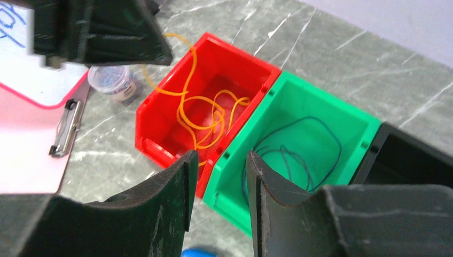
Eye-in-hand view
If the gripper were to line up with the green bin at <329, 135>, would it shift left or right?
Answer: Right.
Camera view: the black bin at <403, 161> left or right of the gripper?
Answer: That's right.
How far should I advance the hand so its fingertips are level with the black bin at <403, 161> (inches)? Roughly is fine.
Answer: About 2 inches along the axis.
What advance is still needed to bring the fingertips level with the green bin at <329, 135> (inches)? Roughly is fine.
Answer: About 4 inches along the axis.
